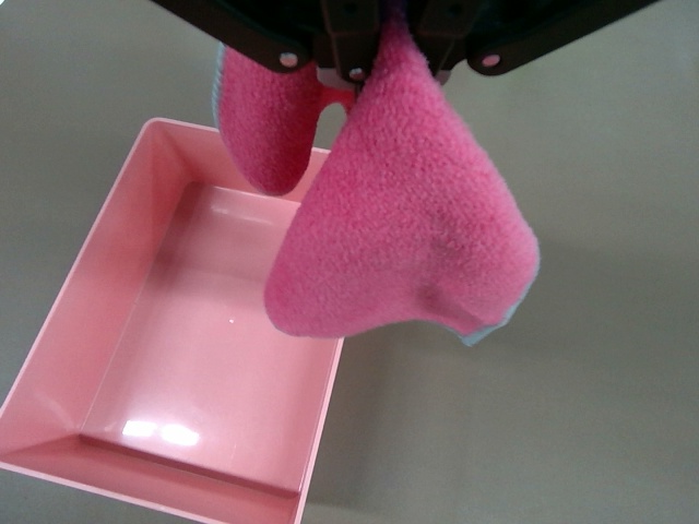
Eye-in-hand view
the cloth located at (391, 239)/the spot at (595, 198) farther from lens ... The spot at (595, 198)
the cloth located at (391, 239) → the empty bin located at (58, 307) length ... 0.330 metres
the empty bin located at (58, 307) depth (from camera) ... 0.346 metres
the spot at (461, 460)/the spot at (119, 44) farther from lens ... The spot at (119, 44)
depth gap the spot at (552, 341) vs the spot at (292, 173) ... 0.243 metres
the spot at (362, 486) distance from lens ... 0.386 metres
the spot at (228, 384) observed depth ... 0.416 metres
